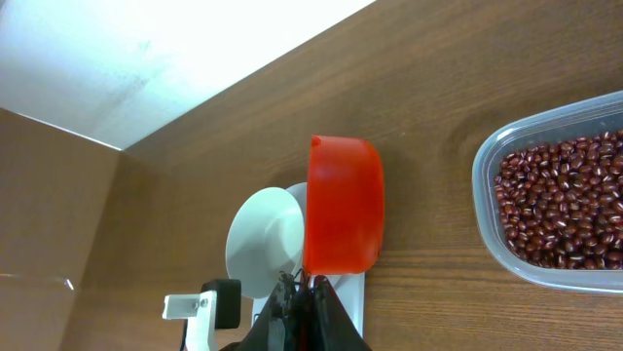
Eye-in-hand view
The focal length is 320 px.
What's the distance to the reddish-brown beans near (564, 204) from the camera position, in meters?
0.216 meters
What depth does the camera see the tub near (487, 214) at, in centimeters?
22.3 centimeters
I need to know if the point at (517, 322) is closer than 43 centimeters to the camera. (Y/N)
Y
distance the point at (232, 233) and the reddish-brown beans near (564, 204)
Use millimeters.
319 millimeters
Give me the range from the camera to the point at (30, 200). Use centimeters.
82.3 centimeters
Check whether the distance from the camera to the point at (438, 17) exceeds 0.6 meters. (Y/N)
N
